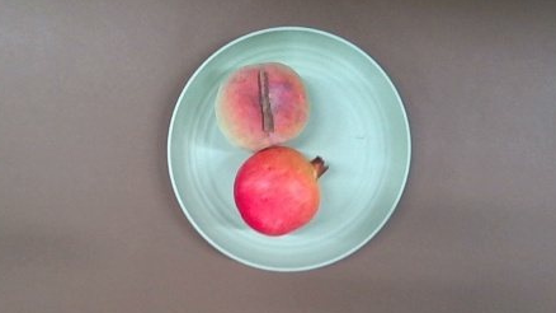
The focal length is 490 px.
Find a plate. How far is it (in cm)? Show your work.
Position in the image: (363, 134)
Edge pixels: (166, 149), (410, 149)
Span in pixels = 410 − 166 = 244 px
Actual span ≈ 22.5 cm
Distance from the camera = focal length × actual span ÷ span in pixels = 490 × 22.5 ÷ 244 = 45.2 cm
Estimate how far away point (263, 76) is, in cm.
40.0
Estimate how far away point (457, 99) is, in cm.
47.2
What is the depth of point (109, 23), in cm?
46.0
